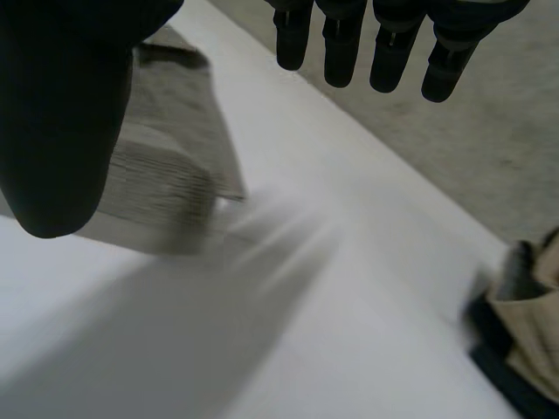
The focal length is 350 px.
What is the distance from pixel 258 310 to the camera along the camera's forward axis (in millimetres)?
212

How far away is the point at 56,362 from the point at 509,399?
0.326 metres

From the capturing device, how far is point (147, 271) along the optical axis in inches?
7.50

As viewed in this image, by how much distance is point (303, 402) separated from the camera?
18.3 cm

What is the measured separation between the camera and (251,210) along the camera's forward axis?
281 mm

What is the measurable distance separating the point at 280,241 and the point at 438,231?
0.299 m

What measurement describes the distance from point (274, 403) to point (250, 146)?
9.76 inches

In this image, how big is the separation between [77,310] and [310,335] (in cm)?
13.4

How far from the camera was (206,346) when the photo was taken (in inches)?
6.99

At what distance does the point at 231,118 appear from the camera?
38.2cm

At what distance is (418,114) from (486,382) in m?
0.479

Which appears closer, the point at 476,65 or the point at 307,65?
the point at 476,65

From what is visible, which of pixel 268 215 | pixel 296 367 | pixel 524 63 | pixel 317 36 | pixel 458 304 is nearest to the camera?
pixel 296 367

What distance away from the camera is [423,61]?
60.2cm

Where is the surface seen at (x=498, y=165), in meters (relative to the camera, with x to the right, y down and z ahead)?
(0.386, -0.072, 0.595)

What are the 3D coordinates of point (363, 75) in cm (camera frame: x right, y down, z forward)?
(16.7, -25.1, 65.6)

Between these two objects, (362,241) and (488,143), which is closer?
(362,241)

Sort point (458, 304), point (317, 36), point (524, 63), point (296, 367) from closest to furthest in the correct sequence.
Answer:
point (296, 367), point (458, 304), point (524, 63), point (317, 36)

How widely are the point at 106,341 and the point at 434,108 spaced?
2.071 ft

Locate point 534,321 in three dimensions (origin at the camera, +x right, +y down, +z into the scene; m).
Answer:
(0.190, 0.085, 0.252)

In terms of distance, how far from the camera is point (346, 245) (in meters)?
0.319

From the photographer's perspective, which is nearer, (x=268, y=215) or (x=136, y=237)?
(x=136, y=237)

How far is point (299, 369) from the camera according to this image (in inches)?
7.76
